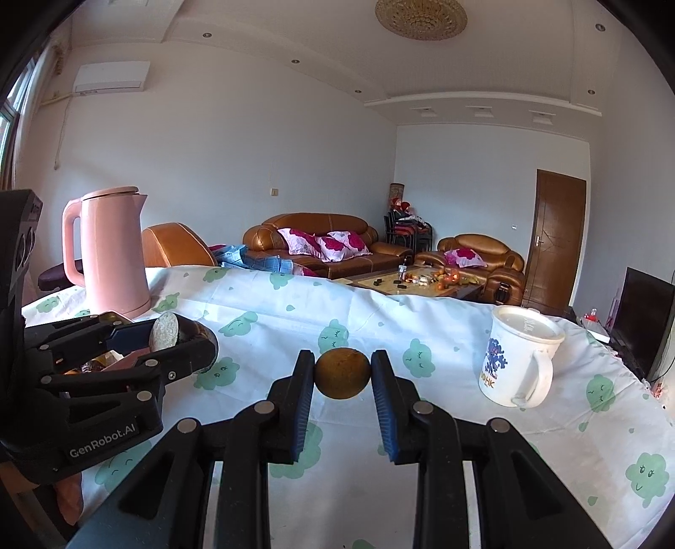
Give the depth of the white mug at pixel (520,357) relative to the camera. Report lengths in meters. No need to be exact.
0.2
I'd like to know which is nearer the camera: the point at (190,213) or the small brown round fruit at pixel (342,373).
small brown round fruit at pixel (342,373)
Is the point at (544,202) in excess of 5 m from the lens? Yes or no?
No
